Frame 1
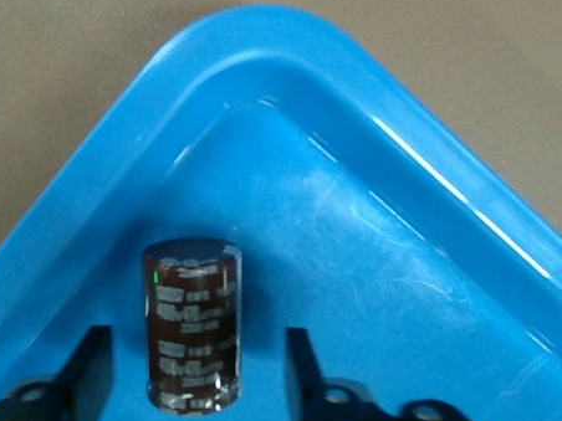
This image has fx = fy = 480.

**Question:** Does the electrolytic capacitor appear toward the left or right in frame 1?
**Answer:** left

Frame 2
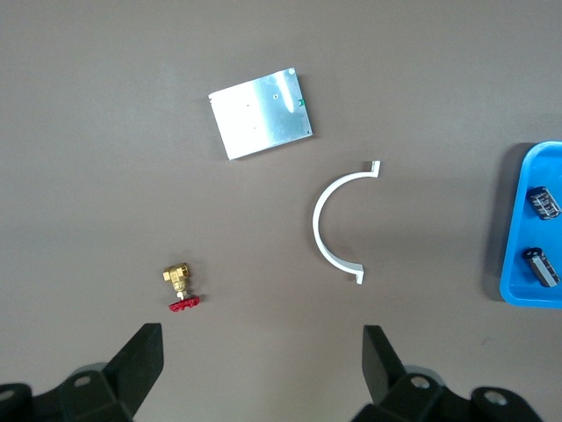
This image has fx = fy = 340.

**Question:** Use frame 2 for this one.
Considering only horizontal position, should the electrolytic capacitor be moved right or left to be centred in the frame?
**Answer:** left

